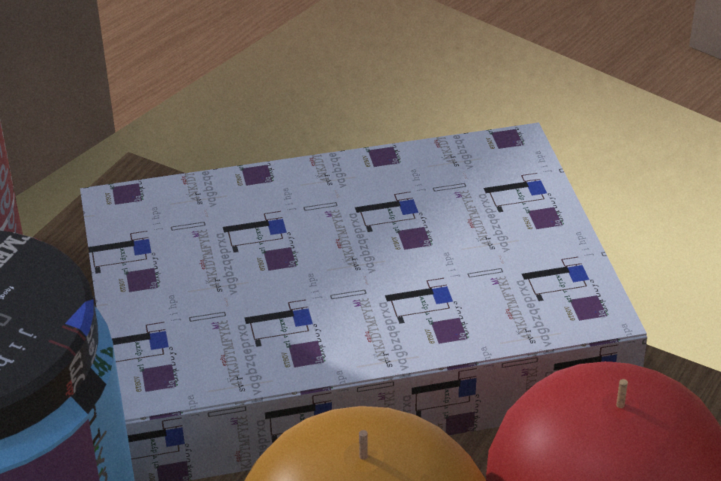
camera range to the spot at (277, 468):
48.3 cm
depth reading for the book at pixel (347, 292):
59.4 cm
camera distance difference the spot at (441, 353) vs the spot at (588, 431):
7.9 cm
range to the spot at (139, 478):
56.6 cm
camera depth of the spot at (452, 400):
57.5 cm
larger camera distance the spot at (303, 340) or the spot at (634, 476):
the spot at (303, 340)
